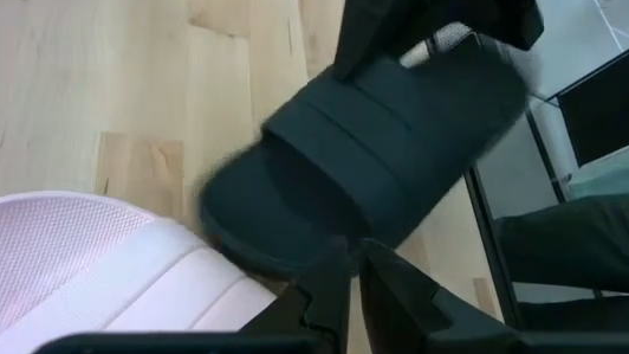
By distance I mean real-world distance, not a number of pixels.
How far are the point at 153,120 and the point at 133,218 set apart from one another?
0.240 ft

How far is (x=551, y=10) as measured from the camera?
9.220 feet

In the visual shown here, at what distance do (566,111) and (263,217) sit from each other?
254.8cm

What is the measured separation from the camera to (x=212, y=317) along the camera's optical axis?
14.3cm

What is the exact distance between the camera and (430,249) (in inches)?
11.16

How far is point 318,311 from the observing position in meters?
0.063

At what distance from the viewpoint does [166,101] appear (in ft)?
0.776

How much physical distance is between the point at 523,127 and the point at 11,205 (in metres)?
2.318

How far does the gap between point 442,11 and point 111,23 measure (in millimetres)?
198

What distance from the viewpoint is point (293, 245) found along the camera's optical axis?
17.3 cm

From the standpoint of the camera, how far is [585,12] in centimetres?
308.8

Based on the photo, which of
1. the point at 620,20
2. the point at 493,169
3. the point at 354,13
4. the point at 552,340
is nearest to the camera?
the point at 552,340

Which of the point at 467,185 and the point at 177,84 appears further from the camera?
the point at 467,185

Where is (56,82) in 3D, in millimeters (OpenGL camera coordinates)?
(-142, 52, -211)

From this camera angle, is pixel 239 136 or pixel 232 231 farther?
pixel 239 136

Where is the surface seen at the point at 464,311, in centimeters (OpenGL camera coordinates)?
(2.5, -2.3, -6.4)

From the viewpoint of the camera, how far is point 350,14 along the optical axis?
185 millimetres

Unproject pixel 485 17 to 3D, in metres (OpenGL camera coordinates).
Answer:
(0.087, 0.081, -0.194)

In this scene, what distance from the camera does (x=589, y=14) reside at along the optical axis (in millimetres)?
3102

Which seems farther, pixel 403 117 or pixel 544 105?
pixel 544 105

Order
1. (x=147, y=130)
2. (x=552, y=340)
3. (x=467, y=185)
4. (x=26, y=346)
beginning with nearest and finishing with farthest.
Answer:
1. (x=552, y=340)
2. (x=26, y=346)
3. (x=147, y=130)
4. (x=467, y=185)

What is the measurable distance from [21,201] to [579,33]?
142.03 inches
